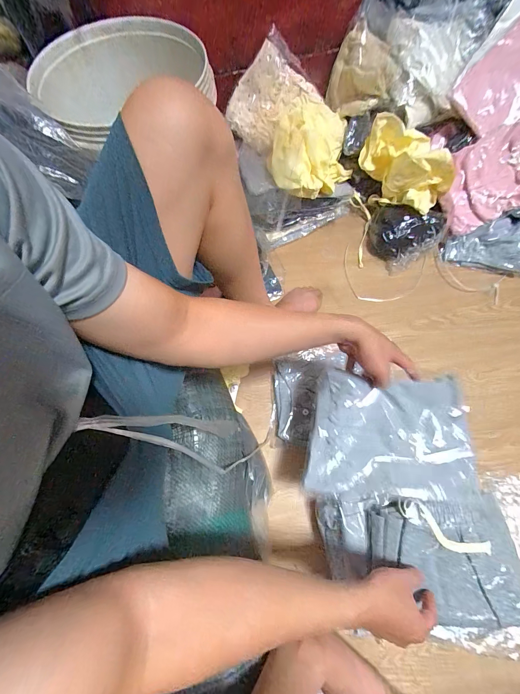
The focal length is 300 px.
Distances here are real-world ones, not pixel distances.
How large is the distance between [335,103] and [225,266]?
0.623 metres

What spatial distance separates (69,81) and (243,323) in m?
0.633

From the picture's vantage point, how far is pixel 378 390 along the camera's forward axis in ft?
1.561

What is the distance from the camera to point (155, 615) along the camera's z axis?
9.81 inches

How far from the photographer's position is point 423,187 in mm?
689

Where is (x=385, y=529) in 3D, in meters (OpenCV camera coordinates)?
(0.191, 0.278, 0.452)

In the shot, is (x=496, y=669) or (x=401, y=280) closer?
(x=496, y=669)

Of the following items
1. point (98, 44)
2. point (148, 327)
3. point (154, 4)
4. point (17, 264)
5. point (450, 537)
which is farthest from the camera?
point (154, 4)

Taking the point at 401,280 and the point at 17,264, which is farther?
the point at 401,280

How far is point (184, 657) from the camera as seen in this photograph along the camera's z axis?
0.821ft

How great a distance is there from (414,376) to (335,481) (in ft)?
0.690

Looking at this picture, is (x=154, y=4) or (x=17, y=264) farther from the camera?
(x=154, y=4)

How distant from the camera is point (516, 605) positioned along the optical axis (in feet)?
1.349

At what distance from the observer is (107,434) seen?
0.910 feet

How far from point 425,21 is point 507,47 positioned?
18.3cm

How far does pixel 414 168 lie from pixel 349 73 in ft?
0.889

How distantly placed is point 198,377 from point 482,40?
1.019m

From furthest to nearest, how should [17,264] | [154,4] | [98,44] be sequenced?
[154,4]
[98,44]
[17,264]

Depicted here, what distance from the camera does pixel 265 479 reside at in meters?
0.574

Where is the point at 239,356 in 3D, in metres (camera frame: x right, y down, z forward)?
(-0.025, 0.012, 0.378)

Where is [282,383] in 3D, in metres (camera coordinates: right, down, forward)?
(0.048, 0.079, 0.636)

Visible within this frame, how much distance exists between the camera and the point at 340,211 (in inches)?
30.11

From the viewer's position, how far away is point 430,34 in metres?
0.680
